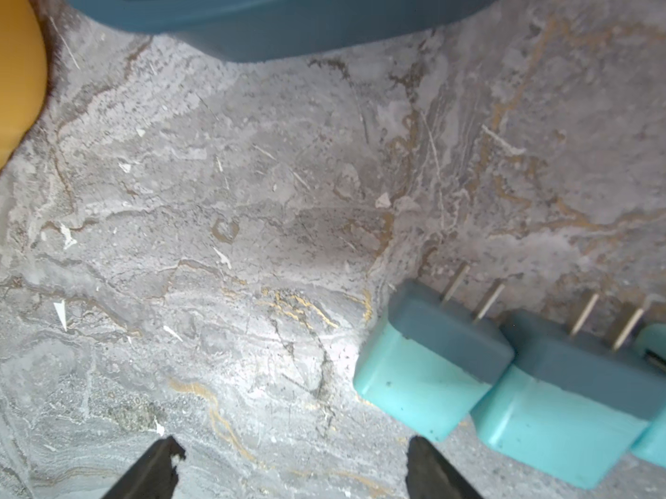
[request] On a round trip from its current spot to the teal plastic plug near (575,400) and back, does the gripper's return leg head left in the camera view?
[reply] yes
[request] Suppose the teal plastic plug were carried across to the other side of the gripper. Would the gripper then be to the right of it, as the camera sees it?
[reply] yes
